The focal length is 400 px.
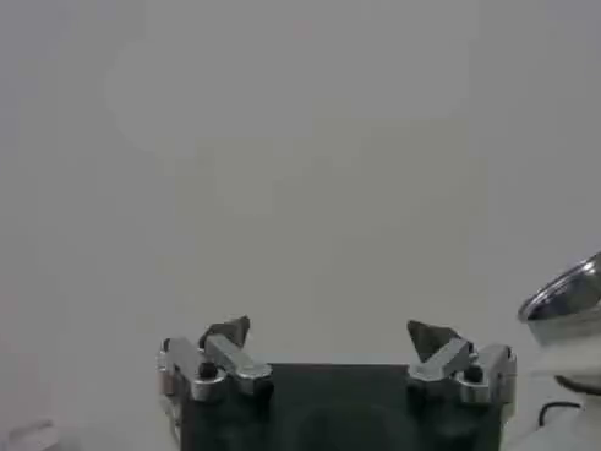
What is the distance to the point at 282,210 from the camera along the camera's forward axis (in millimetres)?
731

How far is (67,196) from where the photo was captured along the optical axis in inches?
28.58

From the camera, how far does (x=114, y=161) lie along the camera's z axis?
73.3 cm

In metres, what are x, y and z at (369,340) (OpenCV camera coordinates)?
(0.118, 0.197, 0.692)

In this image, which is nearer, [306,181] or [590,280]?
[590,280]

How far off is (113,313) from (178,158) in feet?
0.962

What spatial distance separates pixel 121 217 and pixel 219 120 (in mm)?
247

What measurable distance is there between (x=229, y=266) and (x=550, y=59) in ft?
2.579

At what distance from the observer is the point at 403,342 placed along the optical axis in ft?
2.273

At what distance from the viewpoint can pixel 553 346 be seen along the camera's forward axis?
1.282 feet

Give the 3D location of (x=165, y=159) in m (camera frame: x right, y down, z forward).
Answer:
(-0.243, -0.118, 0.735)

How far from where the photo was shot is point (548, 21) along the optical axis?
2.815 feet

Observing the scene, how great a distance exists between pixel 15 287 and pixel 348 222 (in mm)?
596

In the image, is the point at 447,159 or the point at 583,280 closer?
the point at 583,280

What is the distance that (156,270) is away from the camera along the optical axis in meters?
0.713

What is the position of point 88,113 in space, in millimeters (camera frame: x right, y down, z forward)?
(-386, -204, 742)

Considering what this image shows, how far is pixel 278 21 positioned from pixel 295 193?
34.1 cm

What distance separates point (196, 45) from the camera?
763 mm

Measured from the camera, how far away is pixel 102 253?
71.6 centimetres

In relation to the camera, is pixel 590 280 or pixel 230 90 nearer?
pixel 590 280

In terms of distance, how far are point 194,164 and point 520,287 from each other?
632 mm
